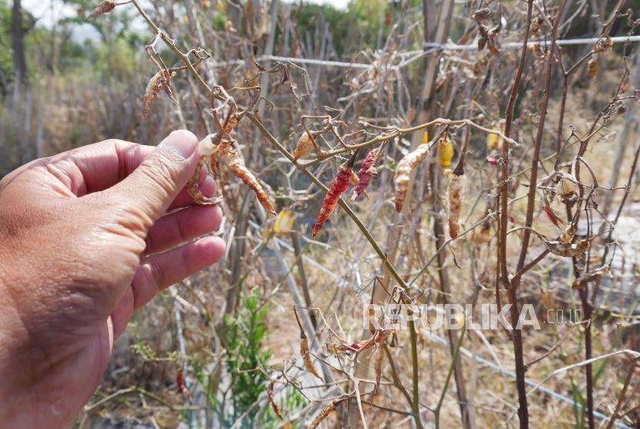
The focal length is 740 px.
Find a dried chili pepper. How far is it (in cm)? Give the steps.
Location: (335, 192)
Opposite edges: (313, 234), (355, 152)
Size in the image = √((355 - 313)² + (234 - 152)²) = 92 px
True size ≈ 5.0 cm
Depth = focal length · true size / size in the image = 740 · 5.0 / 92 = 40.2 cm
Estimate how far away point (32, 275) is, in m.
0.441
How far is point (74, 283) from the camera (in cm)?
44.2
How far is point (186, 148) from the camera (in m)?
0.479
